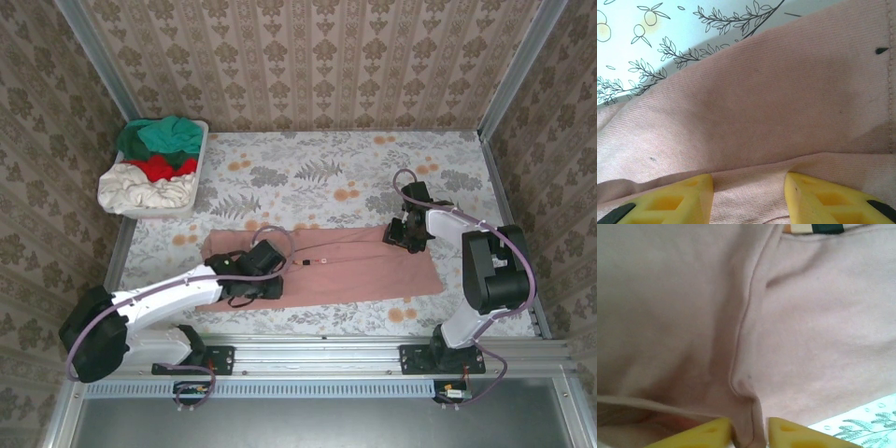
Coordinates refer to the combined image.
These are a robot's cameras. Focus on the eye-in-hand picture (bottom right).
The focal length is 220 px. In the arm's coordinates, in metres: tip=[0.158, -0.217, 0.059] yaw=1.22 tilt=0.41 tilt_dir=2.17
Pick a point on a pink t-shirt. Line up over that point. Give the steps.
Pink t-shirt: pixel (748, 431)
Going straight down, the gripper lands at: (735, 401)
Error right in the image ≈ 0.004 m
Error up in the image ≈ -0.012 m
Image right, in the arm's axes = (cos(yaw), sin(yaw)) = (cos(1.22), sin(1.22)) = (0.344, 0.939)
Image up, in the arm's axes = (-sin(yaw), cos(yaw)) = (-0.939, 0.344)
Move = error right * image right + error up * image up = 0.004 * (0.344, 0.939) + (-0.012) * (-0.939, 0.344) = (0.013, 0.000) m
Goal = tip + move = (0.158, -0.217) + (0.013, 0.000) = (0.171, -0.217) m
Length of the move = sqrt(0.013^2 + 0.000^2) = 0.013 m
Already lined up (within 0.02 m)? 0.013 < 0.02, so yes
